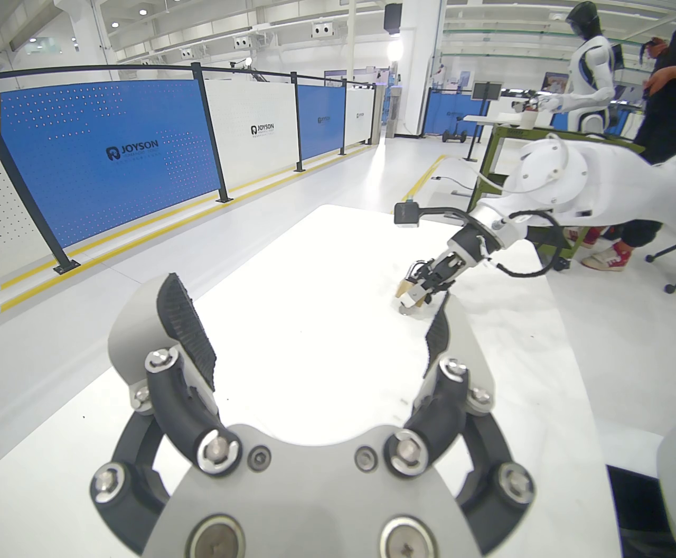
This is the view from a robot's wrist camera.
Can you tell how far the point at (388, 6) is from the camera? Report lengths in feet. 12.5 ft
Between the point at (265, 274) and the point at (76, 138), which is at greater depth? the point at (76, 138)
how far away is the point at (473, 76) from the camera in this shot
Report lengths in feet. 14.2 ft
By what amount is the point at (300, 166) deeper than the point at (264, 168)? Report lengths in feet. 1.8 ft
I'd like the distance from the camera to the point at (429, 26). Report lengths in feet. 13.3 ft
Any idea how far the point at (76, 138) is from the point at (265, 274)? Report lengths in feet. 6.2 ft
